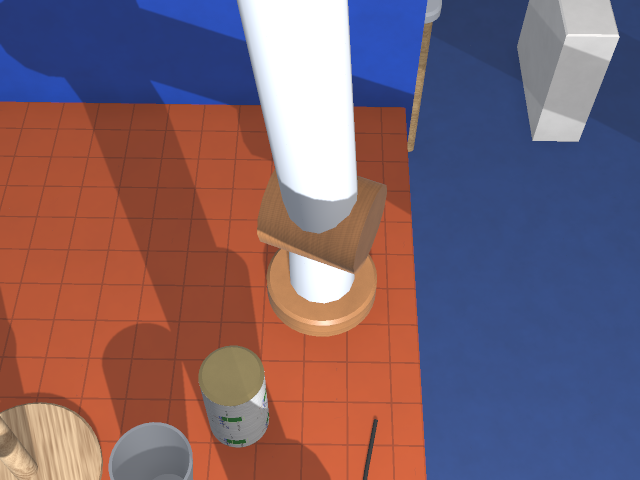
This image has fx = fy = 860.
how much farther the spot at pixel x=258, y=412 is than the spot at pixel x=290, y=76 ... 0.262 metres
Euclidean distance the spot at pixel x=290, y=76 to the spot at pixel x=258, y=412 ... 0.398 metres
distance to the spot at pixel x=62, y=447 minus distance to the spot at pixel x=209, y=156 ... -0.245 metres
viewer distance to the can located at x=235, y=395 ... 0.846 metres
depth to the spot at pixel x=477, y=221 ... 2.103 metres
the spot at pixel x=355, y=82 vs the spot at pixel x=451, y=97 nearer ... the spot at pixel x=355, y=82
